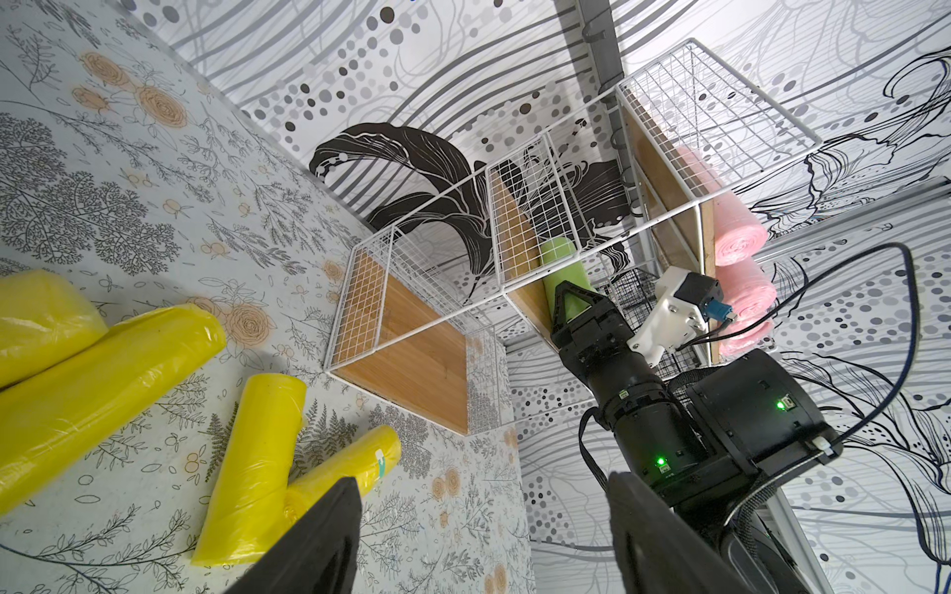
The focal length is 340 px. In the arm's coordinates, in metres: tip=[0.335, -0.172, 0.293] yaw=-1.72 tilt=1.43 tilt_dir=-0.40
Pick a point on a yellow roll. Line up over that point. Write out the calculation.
Yellow roll: at (245, 526)
Spot straight below the gripper: (51, 584)
Gap right in the image ≈ 0.068 m
Gap up in the image ≈ 0.036 m
Image right, in the arm's axes = (cos(yaw), sin(yaw)) = (cos(-1.72), sin(-1.72)) = (-0.149, -0.989)
Image up, in the arm's axes = (-sin(yaw), cos(yaw)) = (0.989, -0.149)
Move = gap right × image right + gap up × image up = 0.068 × (-0.149, -0.989) + 0.036 × (0.989, -0.149) = (0.025, -0.073) m
Target = tip + move = (0.335, -0.172) + (0.025, -0.073) = (0.360, -0.245) m
Distance to move = √(0.025² + (-0.073)²) = 0.077 m
Already lined up (within 0.02 m)? 0.077 ≥ 0.02, so no
